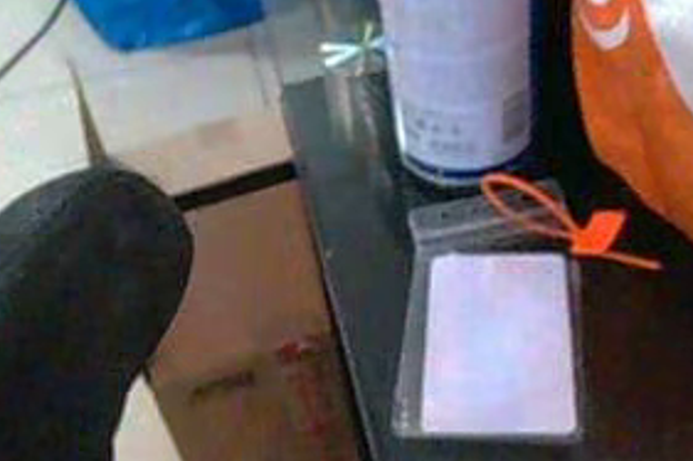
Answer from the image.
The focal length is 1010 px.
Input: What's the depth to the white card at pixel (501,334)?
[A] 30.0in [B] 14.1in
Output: B
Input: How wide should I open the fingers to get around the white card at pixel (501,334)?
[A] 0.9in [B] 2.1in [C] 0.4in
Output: B
